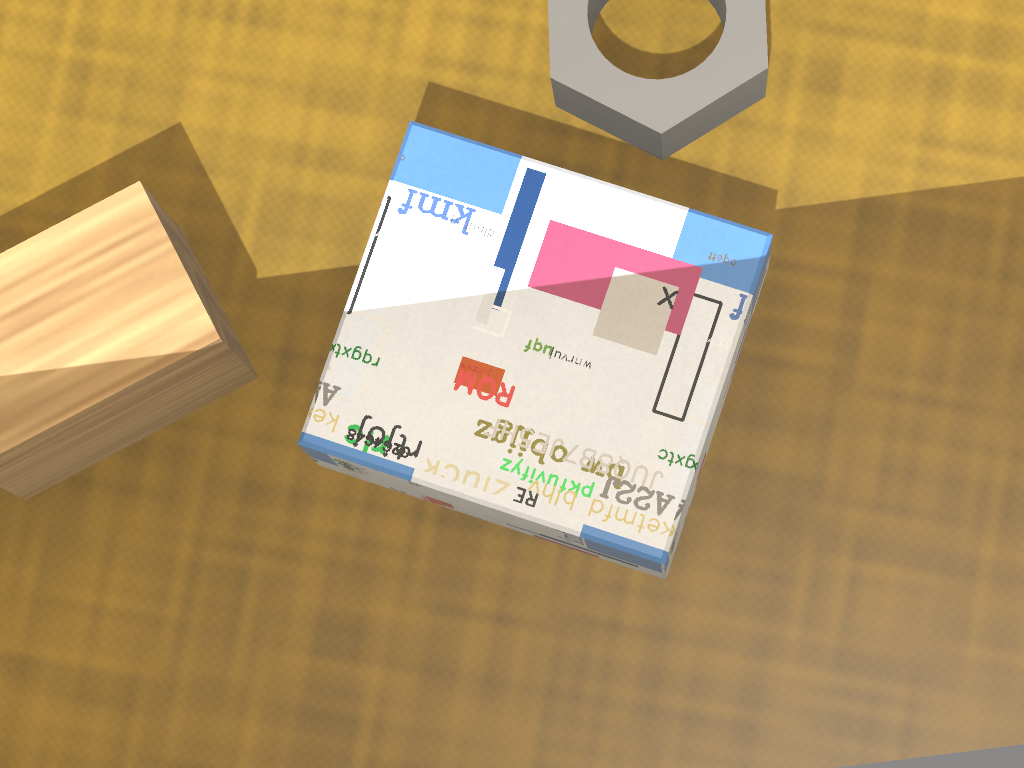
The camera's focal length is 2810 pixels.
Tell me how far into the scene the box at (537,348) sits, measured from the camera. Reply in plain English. About 48.0 centimetres from the camera.
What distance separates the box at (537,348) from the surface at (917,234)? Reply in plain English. The distance is about 7.8 centimetres.
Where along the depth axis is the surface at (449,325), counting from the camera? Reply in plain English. Roughly 48.1 centimetres from the viewpoint.
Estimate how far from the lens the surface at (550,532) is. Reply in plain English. 48.5 centimetres from the camera.
